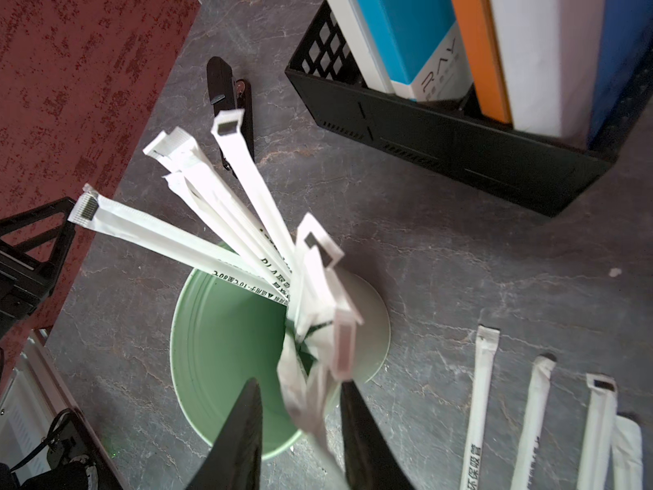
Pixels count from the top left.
Query: Give the depth of the spot at (45, 468) relative to the camera.
[A] 39 cm
[B] 61 cm
[C] 96 cm
Result: A
Query: Quick check: how far is the spot at (199, 22) from the spot at (45, 468)?
[A] 74 cm
[B] 44 cm
[C] 125 cm
Result: A
Query: What's the distance between the spot at (469, 179) and the spot at (503, 450)?
[A] 20 cm
[B] 11 cm
[C] 36 cm
[D] 64 cm
Result: A
Query: How much extra distance from the camera does the spot at (181, 464) have compared with the spot at (503, 450)?
[A] 9 cm
[B] 17 cm
Result: A
Query: Which is the far one, the spot at (430, 406) or the spot at (199, 22)?
[A] the spot at (199, 22)
[B] the spot at (430, 406)
Result: A
Query: From the viewpoint of this shot, is the spot at (469, 179) under 50 cm away?
[A] No
[B] Yes
Result: B
